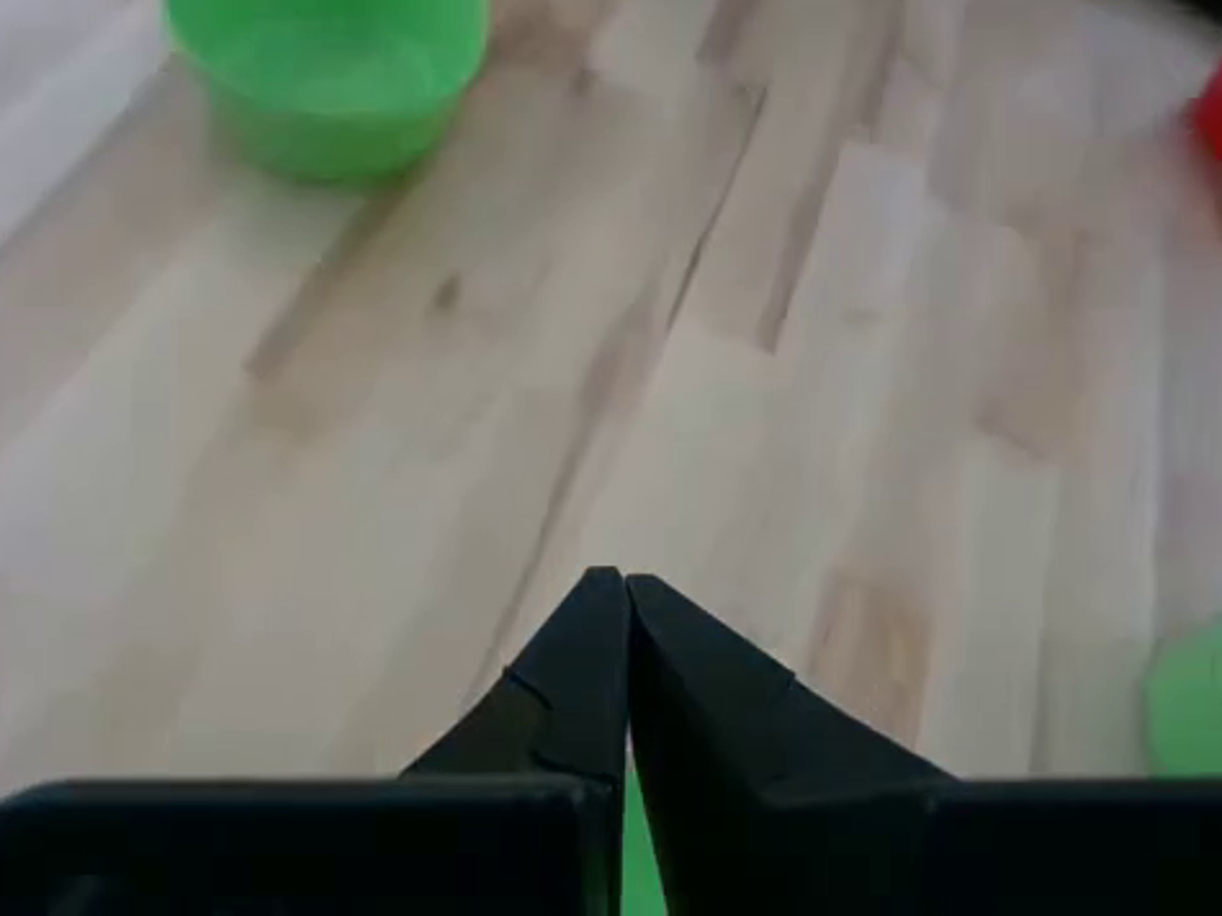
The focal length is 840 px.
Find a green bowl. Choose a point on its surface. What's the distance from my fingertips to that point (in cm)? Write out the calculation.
Where the fingertips would meet: at (624, 607), depth ~ 11.0 cm
Green bowl: at (338, 68), depth ~ 33.9 cm
Ahead = object depth - fingertip depth = 33.9 - 11.0 = 22.9 cm
Right of the fingertips ~ -9.5 cm
Down from the fingertips ~ -18.0 cm
Straight-line distance = sqrt(ahead**2 + right**2 + down**2) = sqrt(22.9**2 + (-9.5)**2 + (-18.0)**2) = 30.6 cm
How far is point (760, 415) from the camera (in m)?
0.315
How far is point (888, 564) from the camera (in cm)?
30.0
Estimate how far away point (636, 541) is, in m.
0.283
